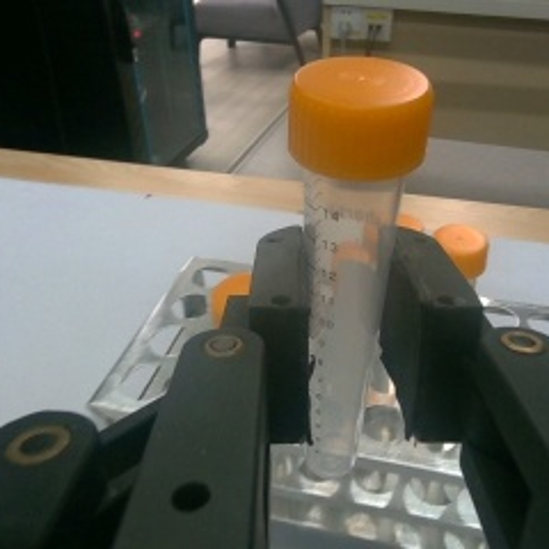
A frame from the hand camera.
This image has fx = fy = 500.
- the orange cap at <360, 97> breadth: 1.8 cm
